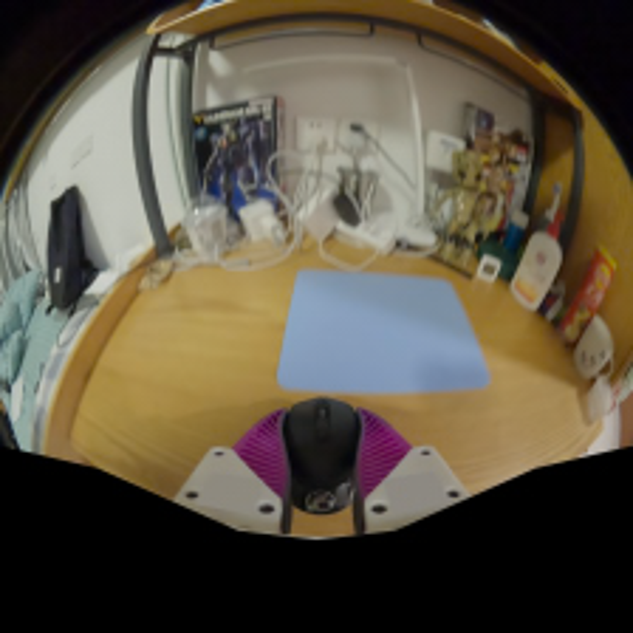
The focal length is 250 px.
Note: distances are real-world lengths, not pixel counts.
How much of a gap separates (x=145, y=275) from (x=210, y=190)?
240mm

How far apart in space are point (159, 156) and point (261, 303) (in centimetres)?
53.0

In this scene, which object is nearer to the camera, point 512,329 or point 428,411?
point 428,411

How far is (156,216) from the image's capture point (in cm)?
37.2

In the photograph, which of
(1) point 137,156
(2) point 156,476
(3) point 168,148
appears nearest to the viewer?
(2) point 156,476

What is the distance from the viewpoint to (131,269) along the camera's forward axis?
1.167ft

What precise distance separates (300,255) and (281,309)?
14.2 centimetres

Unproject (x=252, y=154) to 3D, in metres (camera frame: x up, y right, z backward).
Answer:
(0.331, -0.131, -0.414)

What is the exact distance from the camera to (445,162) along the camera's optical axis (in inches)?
16.06

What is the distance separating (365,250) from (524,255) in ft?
1.074

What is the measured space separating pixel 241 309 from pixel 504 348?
1.293 feet

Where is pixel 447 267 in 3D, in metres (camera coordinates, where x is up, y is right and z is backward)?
(0.094, 0.254, -0.426)

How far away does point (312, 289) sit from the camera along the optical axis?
1.214 ft

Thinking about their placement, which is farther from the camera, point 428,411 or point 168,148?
point 168,148

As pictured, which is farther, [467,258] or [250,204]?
[250,204]

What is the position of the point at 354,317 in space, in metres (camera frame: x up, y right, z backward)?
(-0.003, 0.050, -0.329)

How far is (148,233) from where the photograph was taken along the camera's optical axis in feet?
2.148

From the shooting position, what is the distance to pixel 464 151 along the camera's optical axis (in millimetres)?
345

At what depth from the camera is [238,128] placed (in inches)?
14.57

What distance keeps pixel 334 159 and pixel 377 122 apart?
0.137m

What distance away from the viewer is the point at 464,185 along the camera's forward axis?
15.06 inches

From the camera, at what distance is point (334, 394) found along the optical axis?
0.825 feet

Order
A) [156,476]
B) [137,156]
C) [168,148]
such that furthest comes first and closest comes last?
1. [168,148]
2. [137,156]
3. [156,476]
